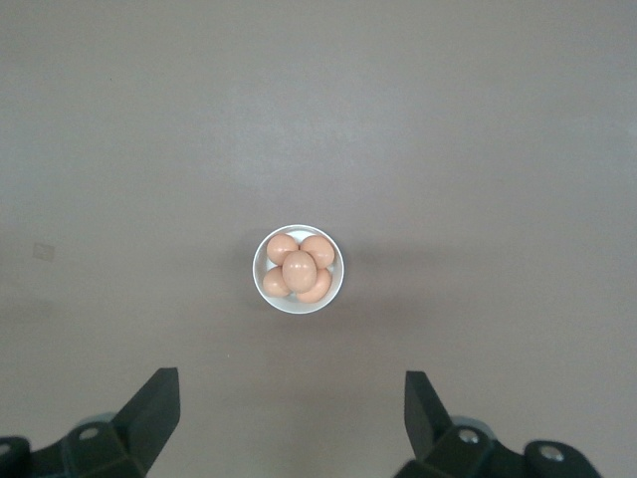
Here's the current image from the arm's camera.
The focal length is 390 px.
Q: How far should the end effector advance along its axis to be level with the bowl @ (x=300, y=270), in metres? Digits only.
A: 0.320
